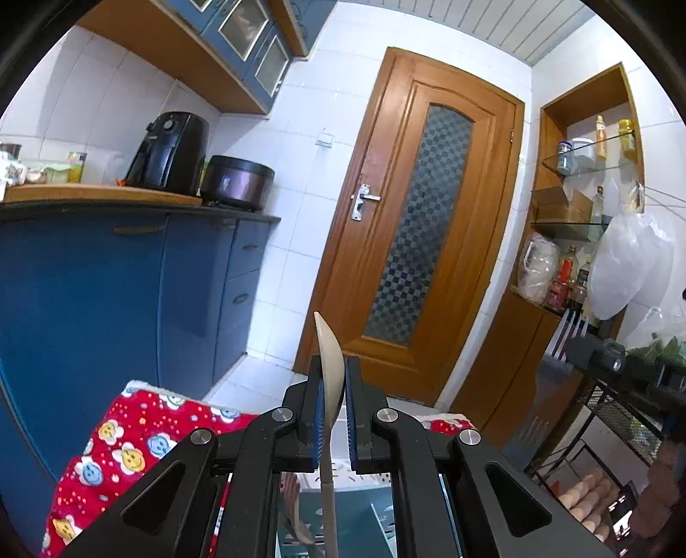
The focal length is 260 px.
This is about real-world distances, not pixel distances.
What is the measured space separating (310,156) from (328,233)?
16.04 inches

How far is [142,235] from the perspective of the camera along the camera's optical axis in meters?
0.435

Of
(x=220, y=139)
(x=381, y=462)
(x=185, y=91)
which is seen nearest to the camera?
(x=381, y=462)

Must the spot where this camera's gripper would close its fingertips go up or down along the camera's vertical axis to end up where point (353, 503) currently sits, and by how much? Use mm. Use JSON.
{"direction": "down", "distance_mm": 92}

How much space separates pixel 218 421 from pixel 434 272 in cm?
120.0

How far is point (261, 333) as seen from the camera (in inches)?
55.83

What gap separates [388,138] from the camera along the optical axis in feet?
3.654

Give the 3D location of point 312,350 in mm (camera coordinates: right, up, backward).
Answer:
(-136, -296, -1391)

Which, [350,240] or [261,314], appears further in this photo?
[261,314]

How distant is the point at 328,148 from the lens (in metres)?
1.169

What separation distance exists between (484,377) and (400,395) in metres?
0.517

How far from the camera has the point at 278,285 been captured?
1.349 metres

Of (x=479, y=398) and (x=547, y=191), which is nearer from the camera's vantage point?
(x=547, y=191)

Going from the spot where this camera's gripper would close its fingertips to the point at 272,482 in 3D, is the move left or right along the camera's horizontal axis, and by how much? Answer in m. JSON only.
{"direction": "left", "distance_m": 0.017}

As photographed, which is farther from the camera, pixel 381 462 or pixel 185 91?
pixel 185 91

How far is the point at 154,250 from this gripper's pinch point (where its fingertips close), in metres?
0.564

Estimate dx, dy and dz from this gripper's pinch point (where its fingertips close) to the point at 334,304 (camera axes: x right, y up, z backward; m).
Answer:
(-0.018, -0.018, -1.191)

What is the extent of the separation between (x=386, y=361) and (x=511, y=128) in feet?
4.978

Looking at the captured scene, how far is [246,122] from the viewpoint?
1.151 metres

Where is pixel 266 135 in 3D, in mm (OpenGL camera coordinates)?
(-370, 825, -1169)

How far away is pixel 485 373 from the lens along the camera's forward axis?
108.1 cm

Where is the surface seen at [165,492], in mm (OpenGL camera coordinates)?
(-46, -52, -44)

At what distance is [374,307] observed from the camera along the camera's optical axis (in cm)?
132.1

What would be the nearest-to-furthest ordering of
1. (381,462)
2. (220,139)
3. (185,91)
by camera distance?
(381,462) < (185,91) < (220,139)

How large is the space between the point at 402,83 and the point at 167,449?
159.9 cm

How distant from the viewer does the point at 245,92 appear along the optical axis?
86.2cm

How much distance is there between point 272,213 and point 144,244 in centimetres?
87.5
